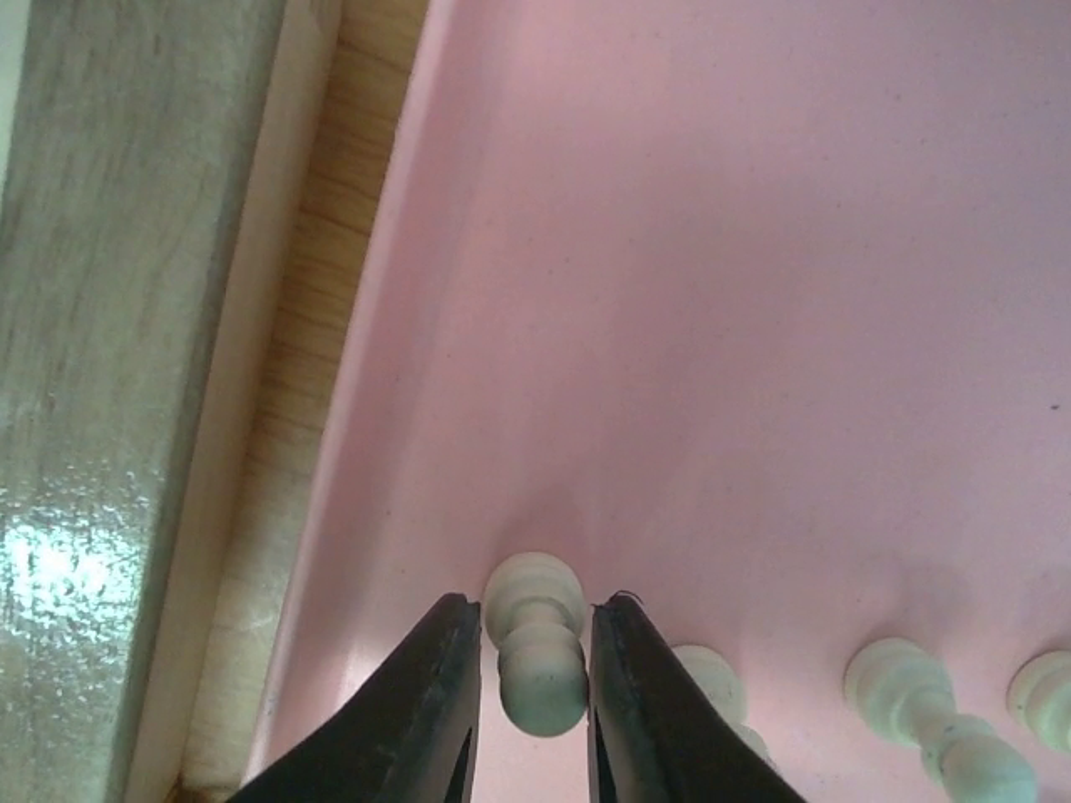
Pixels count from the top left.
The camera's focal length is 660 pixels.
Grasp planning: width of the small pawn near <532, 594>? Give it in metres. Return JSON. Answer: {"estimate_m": 0.012}
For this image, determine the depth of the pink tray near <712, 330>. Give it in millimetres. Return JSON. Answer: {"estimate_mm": 98}
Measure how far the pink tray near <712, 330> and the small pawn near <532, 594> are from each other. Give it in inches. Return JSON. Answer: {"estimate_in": 1.9}
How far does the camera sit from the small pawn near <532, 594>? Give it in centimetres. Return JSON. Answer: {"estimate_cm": 9.5}
